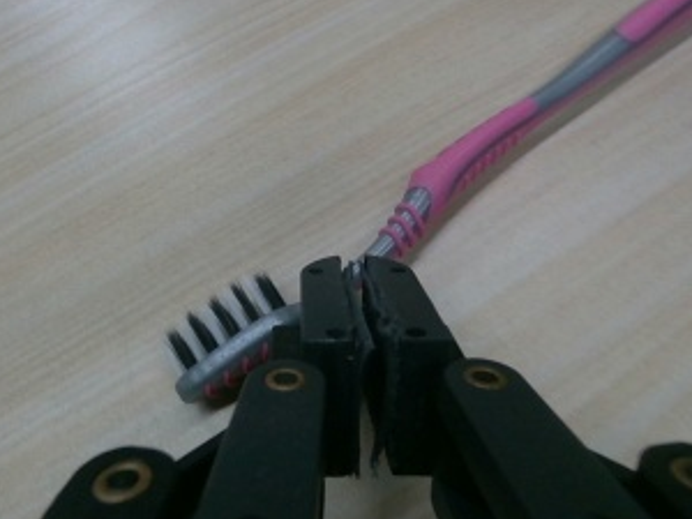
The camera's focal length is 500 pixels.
Input: Could you check if the spot at pixel (478, 107) is closer to the camera than 8.8 cm? Return a boolean.
Output: false
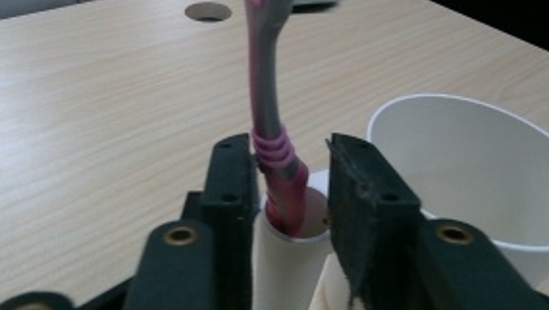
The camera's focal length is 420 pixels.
Input: Could you check if the spot at pixel (474, 91) is closer to the camera than 30 cm? Return a boolean.
Output: false
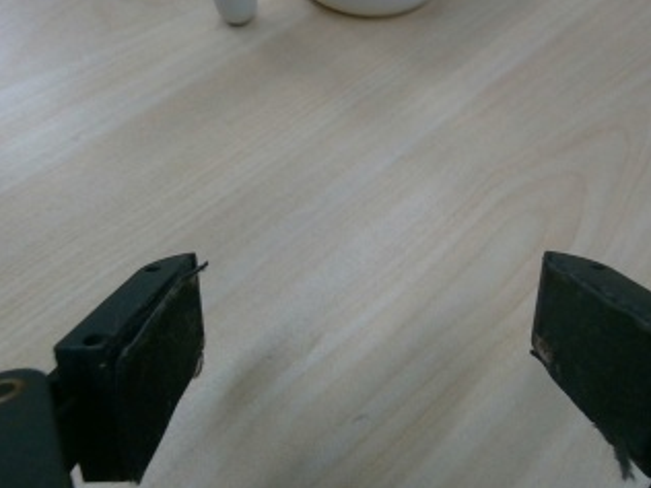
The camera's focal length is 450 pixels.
Input: Could you check if the spot at pixel (497, 161) is closer to the camera than 7 cm? Return a boolean.
Output: false
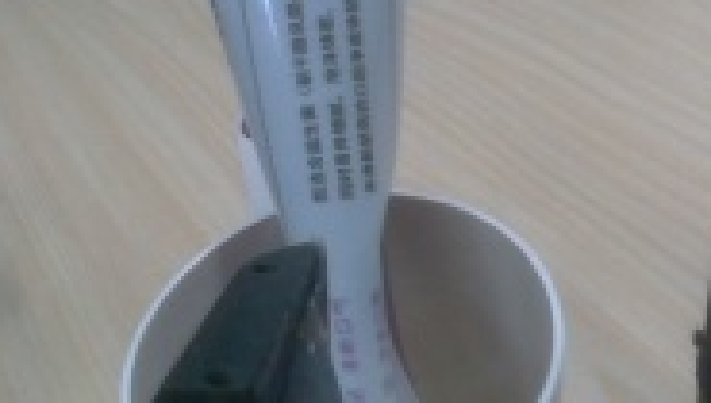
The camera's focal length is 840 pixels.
Input: Could you check if the spot at pixel (612, 301) is closer to the camera than 20 cm? Return a boolean.
Output: false
